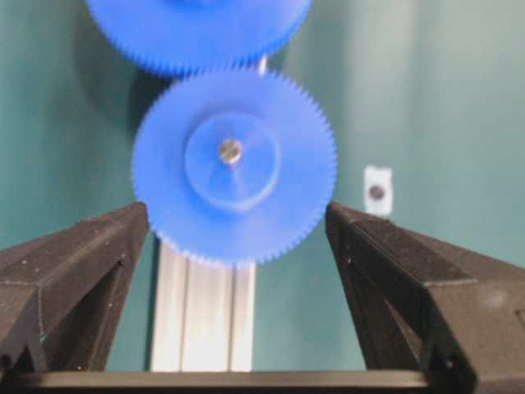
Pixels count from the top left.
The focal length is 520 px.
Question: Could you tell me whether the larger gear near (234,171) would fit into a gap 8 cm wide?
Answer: no

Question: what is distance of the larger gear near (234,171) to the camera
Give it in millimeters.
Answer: 302 mm

